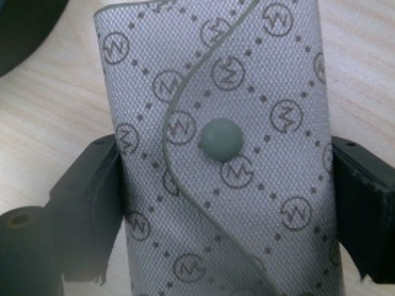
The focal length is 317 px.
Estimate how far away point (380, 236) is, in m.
0.07
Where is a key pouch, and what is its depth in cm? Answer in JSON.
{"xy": [220, 143], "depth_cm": 7.3}
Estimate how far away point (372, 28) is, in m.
0.12
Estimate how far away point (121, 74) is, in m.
0.08
